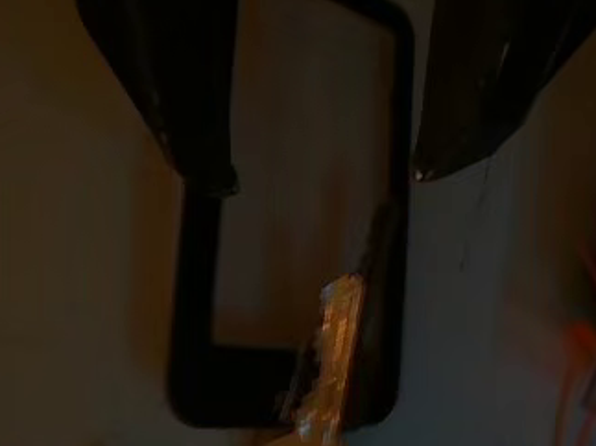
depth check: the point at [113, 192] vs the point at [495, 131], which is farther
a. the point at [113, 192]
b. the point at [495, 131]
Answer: a
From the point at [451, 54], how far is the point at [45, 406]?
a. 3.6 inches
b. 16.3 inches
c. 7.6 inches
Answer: a
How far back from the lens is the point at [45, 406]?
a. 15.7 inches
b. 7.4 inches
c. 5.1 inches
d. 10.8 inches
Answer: c
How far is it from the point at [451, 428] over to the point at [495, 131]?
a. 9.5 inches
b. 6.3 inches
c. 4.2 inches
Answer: c
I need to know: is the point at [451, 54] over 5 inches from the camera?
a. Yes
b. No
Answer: b
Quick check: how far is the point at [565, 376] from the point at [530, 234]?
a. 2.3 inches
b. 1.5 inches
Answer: b
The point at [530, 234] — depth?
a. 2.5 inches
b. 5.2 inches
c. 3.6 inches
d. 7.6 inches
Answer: d
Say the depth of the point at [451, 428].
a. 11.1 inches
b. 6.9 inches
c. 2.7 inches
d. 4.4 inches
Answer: b
